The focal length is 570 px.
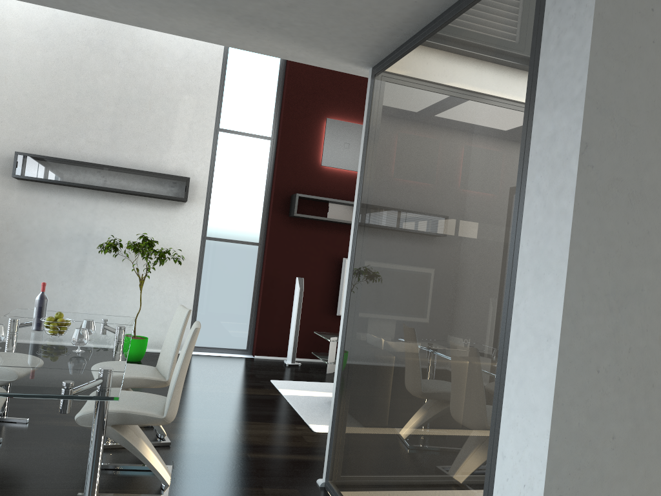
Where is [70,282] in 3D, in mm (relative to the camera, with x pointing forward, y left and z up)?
(7128, 3235, -430)

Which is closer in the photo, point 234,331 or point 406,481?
point 406,481

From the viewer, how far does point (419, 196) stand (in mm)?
2819

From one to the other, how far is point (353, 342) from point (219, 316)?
4751 mm

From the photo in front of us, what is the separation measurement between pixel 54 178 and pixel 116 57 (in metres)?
1.74

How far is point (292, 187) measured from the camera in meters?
7.96

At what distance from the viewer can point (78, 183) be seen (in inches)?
270

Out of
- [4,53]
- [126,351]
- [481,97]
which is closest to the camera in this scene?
[481,97]

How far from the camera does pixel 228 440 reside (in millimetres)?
4307

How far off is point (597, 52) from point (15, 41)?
7.16 m

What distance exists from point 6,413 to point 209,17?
3.23 meters

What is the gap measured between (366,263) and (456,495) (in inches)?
59.0

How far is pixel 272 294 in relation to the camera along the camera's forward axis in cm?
789

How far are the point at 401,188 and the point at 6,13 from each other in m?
6.26

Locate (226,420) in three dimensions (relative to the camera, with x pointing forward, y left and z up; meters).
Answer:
(4.81, 0.87, -1.45)

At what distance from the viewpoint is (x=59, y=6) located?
10.8ft

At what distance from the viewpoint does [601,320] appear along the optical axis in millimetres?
1806

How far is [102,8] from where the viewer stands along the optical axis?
3.24m

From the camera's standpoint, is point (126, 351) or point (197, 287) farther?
point (197, 287)

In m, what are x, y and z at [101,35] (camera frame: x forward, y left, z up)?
(7.20, 2.89, 2.67)

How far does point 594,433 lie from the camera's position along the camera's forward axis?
180 cm

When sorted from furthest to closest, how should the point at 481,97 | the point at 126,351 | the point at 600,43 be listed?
the point at 126,351 → the point at 481,97 → the point at 600,43

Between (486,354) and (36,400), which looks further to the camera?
(36,400)
